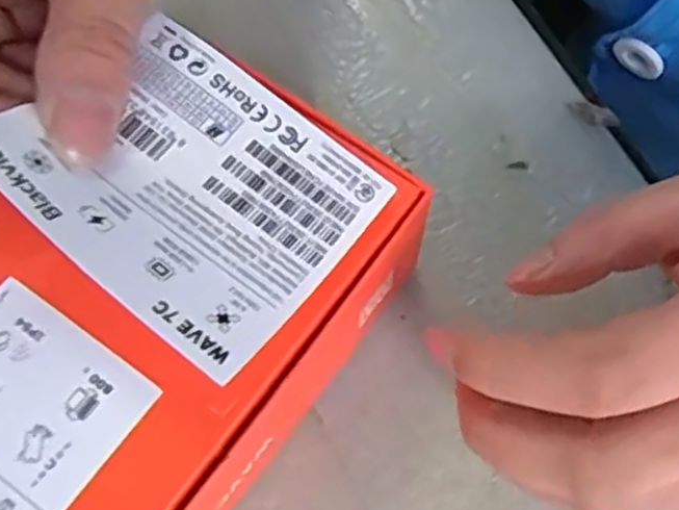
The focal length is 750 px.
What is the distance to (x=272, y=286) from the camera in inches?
6.88

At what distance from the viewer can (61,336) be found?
17.9 cm

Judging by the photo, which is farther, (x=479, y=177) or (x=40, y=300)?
(x=479, y=177)

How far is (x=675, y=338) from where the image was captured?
15.1 centimetres

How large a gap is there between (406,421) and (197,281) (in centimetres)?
9.2

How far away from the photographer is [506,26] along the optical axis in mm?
284

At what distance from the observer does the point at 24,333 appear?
18.0 cm

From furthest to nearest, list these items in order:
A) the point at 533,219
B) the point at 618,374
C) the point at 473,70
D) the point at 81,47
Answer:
1. the point at 473,70
2. the point at 533,219
3. the point at 81,47
4. the point at 618,374

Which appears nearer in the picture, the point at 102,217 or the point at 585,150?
the point at 102,217

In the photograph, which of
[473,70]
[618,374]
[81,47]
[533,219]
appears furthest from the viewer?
[473,70]

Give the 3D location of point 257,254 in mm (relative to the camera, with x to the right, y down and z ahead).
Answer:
(-19, 0, 178)

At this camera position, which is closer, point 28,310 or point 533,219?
point 28,310

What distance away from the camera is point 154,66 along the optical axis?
193 mm

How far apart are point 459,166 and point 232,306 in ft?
0.395

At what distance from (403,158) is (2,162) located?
5.38 inches

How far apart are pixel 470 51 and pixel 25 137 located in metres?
0.168

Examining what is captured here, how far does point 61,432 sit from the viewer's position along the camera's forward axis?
6.73 inches

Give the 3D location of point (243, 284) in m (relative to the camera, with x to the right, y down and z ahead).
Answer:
(-0.022, 0.007, 0.173)

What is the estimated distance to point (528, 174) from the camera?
25.7cm

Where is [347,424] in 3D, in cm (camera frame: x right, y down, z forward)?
(0.3, 5.2, 22.9)

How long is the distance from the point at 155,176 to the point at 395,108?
0.113 meters

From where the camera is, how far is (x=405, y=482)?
0.735ft

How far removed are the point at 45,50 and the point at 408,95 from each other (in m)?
0.134
